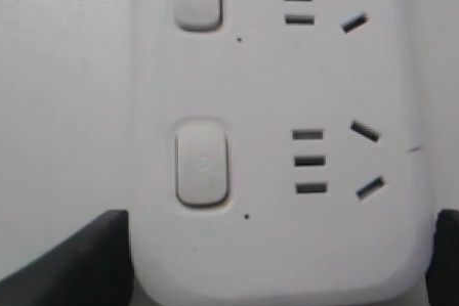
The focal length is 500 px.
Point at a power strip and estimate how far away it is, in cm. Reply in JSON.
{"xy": [280, 199], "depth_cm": 11.3}
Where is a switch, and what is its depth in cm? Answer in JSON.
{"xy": [203, 181], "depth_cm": 11.1}
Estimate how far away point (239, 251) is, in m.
0.109
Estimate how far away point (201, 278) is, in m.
0.106
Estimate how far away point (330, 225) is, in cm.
11.3
